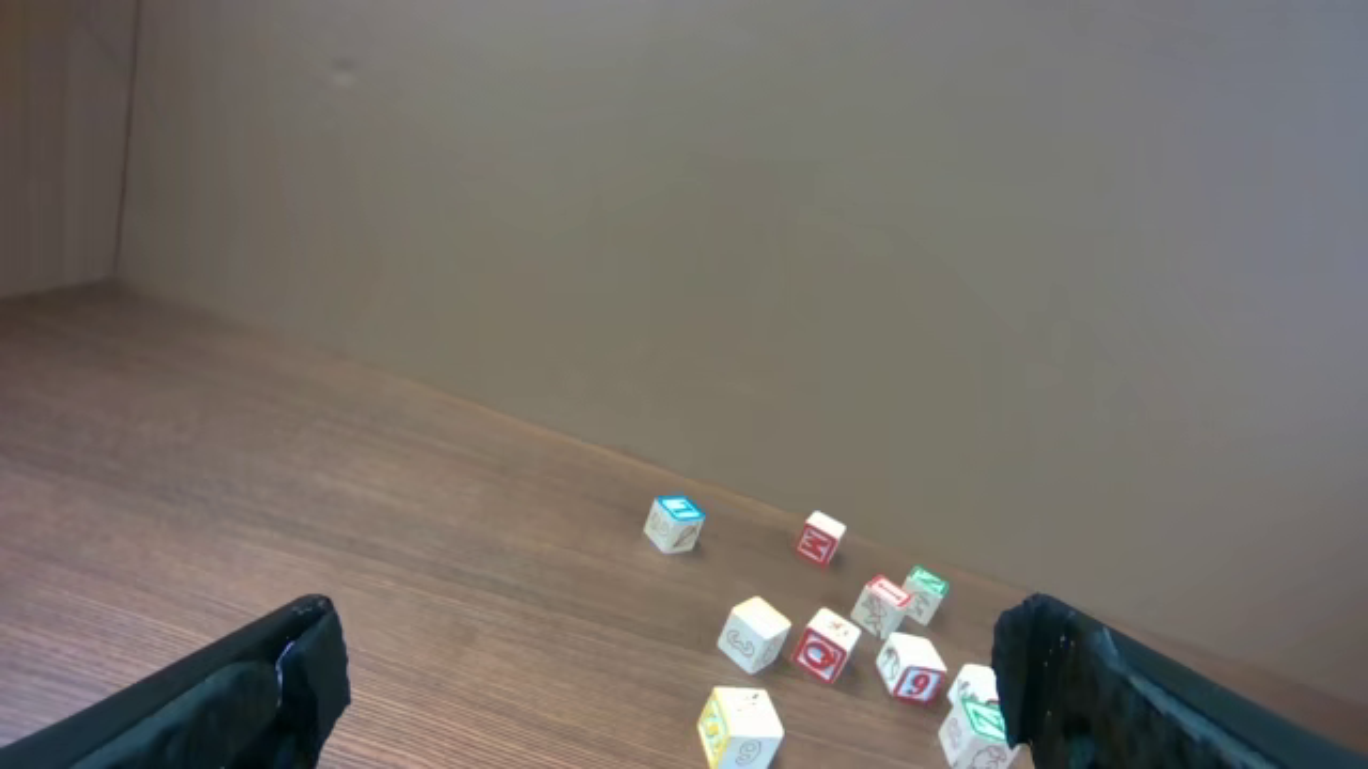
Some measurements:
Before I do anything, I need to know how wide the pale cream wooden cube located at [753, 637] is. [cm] 3.6 centimeters
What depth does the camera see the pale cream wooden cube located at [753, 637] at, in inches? 16.7 inches
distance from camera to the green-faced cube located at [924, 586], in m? 0.546 meters
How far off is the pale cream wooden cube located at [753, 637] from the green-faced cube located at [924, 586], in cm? 19.1 centimeters
